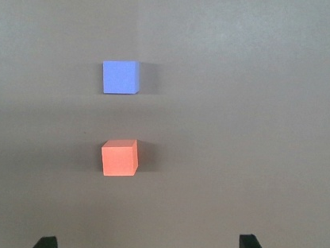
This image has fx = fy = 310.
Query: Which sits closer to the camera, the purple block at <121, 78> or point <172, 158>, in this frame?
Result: the purple block at <121, 78>
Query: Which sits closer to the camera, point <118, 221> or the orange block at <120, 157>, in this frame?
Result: the orange block at <120, 157>
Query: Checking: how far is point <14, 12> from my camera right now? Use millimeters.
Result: 626 mm
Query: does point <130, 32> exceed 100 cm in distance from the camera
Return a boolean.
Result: false
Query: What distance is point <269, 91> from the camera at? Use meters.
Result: 0.626 m
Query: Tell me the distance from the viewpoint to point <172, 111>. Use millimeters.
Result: 647 mm
